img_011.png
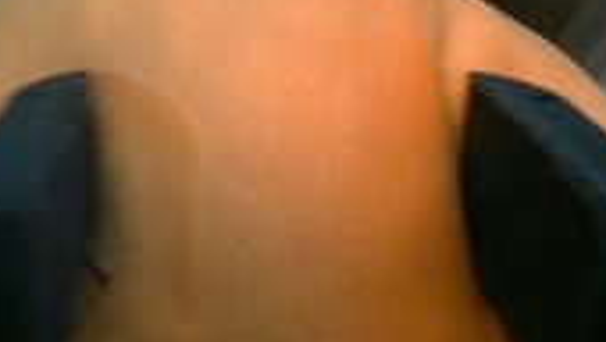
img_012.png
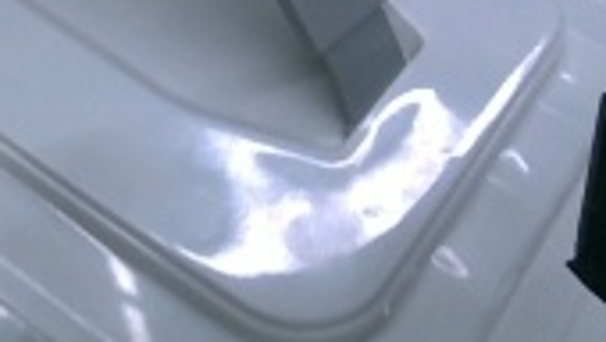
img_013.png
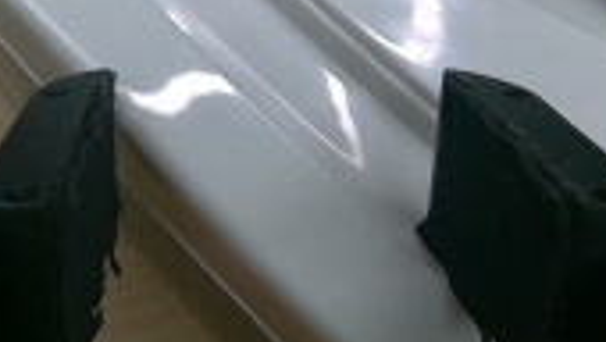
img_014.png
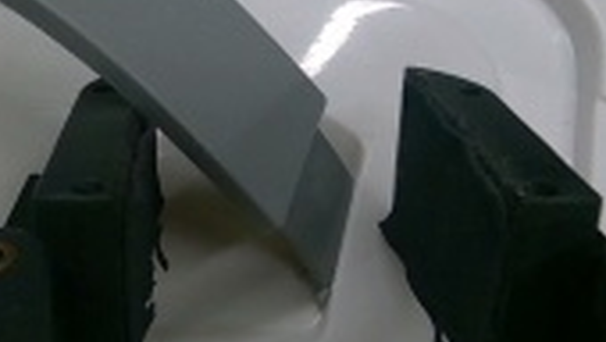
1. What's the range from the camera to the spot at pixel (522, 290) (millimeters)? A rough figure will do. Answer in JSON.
{"result_mm": 81}
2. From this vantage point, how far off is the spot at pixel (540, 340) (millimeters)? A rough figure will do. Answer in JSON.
{"result_mm": 83}
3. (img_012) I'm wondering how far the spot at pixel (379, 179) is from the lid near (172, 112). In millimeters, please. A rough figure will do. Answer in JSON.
{"result_mm": 41}
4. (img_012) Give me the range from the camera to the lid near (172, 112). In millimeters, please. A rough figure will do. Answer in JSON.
{"result_mm": 148}
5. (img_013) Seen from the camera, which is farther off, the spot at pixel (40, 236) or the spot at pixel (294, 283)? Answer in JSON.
{"result": "spot at pixel (294, 283)"}
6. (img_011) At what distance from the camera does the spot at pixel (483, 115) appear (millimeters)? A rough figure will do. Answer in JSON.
{"result_mm": 96}
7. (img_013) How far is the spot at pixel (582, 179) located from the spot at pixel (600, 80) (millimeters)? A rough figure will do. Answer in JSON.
{"result_mm": 83}
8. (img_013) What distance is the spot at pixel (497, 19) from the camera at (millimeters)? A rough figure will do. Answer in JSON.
{"result_mm": 160}
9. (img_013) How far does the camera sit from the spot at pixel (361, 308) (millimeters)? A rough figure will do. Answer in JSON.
{"result_mm": 102}
